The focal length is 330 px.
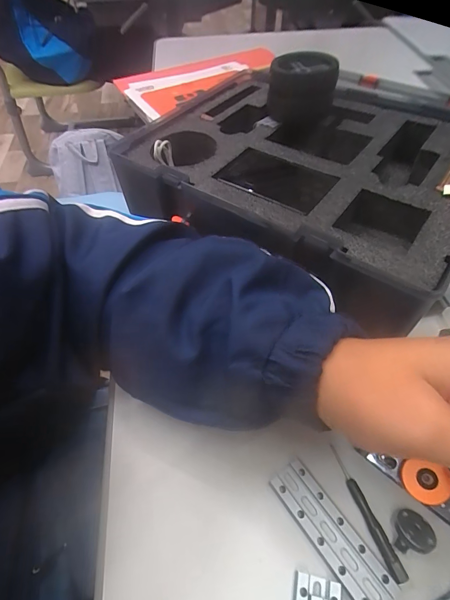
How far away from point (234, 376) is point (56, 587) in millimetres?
277

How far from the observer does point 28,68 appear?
1.14m

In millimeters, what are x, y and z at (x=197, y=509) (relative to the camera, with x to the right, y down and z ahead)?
(-17, 130, 208)

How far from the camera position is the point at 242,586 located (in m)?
0.19

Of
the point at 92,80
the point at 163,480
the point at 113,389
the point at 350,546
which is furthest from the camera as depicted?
the point at 92,80

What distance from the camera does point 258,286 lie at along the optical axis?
188 mm

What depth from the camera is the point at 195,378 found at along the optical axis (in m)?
0.20

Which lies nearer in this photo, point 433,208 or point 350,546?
point 350,546

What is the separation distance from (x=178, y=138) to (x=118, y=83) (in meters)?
0.31

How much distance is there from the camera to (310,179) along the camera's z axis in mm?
278

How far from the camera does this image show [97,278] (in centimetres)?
22.2

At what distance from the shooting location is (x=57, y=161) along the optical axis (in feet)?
3.31

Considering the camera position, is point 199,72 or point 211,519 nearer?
point 211,519

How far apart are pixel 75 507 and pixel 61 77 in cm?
131.7

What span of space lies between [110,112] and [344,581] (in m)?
2.01

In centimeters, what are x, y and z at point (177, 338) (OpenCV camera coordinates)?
(-2.7, 2.2, 19.5)

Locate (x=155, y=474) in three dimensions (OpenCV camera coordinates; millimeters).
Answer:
(-45, 113, 217)

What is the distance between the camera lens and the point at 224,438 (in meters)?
0.23

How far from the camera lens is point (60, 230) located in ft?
0.77

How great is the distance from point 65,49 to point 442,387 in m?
1.35

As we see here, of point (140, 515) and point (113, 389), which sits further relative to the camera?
point (113, 389)

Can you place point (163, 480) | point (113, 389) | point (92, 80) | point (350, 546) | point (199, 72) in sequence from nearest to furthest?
1. point (350, 546)
2. point (163, 480)
3. point (113, 389)
4. point (199, 72)
5. point (92, 80)

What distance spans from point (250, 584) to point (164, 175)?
11.35 inches
